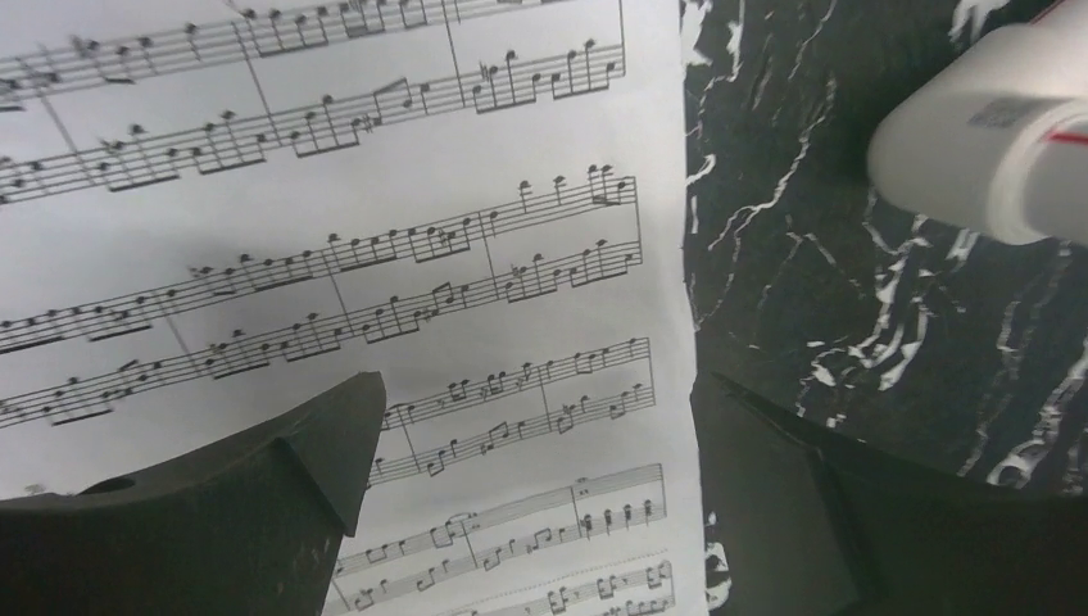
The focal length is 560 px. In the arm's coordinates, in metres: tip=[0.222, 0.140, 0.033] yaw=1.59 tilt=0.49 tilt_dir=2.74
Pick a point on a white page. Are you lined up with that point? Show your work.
White page: at (221, 140)
Going straight down, the gripper lands at: (523, 349)
Offset right in the image: about -0.069 m
Offset up in the image: about 0.064 m
Image right, in the arm's axes = (cos(yaw), sin(yaw)) = (cos(1.59), sin(1.59)) = (-0.019, 1.000)
Image up, in the arm's axes = (-sin(yaw), cos(yaw)) = (-1.000, -0.019)
Move = offset right * image right + offset up * image up = -0.069 * (-0.019, 1.000) + 0.064 * (-1.000, -0.019) = (-0.063, -0.070) m
Goal = tip + move = (0.222, 0.140) + (-0.063, -0.070) = (0.159, 0.070) m
Length of the move = sqrt((-0.063)^2 + (-0.070)^2) = 0.094 m
Lined up (within 0.02 m)? 0.094 >= 0.02, so no
